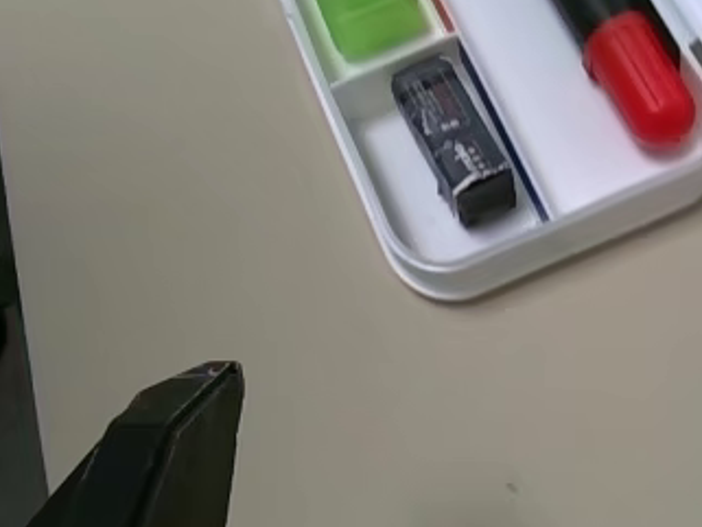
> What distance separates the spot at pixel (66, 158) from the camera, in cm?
25 centimetres
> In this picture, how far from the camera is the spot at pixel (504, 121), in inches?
8 inches
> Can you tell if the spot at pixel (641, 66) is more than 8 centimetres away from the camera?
yes
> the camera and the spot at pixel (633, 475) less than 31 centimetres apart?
yes
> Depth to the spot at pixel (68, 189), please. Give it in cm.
25 centimetres
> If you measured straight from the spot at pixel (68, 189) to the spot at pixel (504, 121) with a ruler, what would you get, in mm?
122 millimetres
